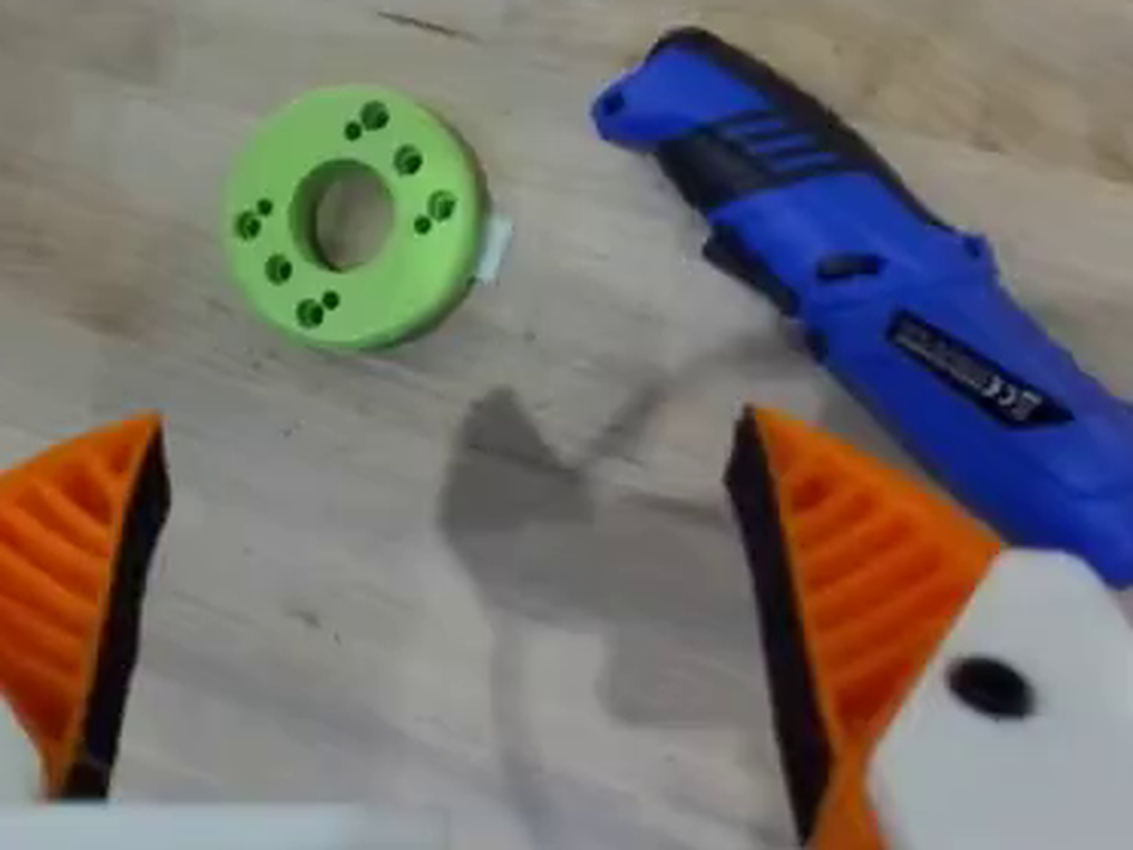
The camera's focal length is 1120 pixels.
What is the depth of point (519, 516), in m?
0.38
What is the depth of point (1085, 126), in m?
0.34
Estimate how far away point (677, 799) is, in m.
0.37
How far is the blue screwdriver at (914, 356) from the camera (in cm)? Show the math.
Actual size ≈ 5.1 cm
Opposite edges: (866, 406), (997, 271)
Apparent size = √((997 - 866)² + (406 - 271)²) = 188 px
Distance = focal length · actual size / apparent size = 1120 · 5.1 / 188 = 30.4 cm
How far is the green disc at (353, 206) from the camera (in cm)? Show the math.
Actual size ≈ 8.8 cm
Opposite edges: (353, 86), (353, 348)
Apparent size = 348 - 86 = 262 px
Distance = focal length · actual size / apparent size = 1120 · 8.8 / 262 = 37.6 cm
